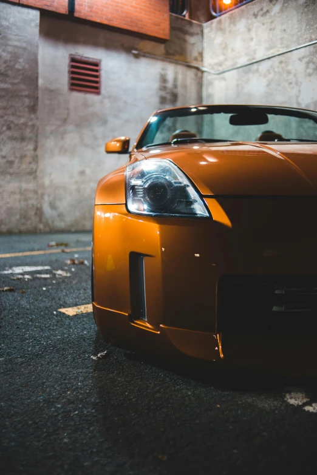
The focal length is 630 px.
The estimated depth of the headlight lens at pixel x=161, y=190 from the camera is 9.4 feet.
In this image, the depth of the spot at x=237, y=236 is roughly 8.8 feet.
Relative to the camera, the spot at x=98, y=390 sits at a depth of 9.2 feet.
